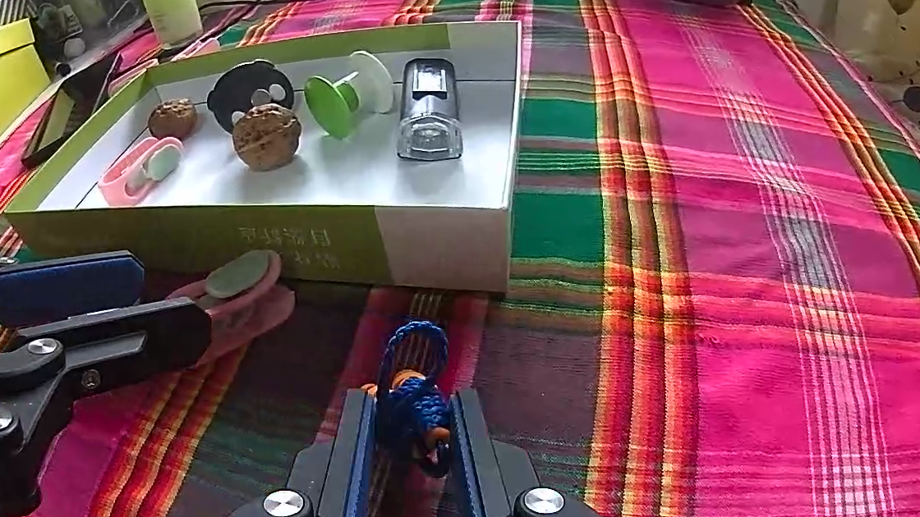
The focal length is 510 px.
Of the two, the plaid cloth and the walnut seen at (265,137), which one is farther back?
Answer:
The walnut.
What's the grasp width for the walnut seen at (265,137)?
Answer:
0.031 m.
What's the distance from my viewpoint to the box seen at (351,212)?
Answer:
0.144 m.
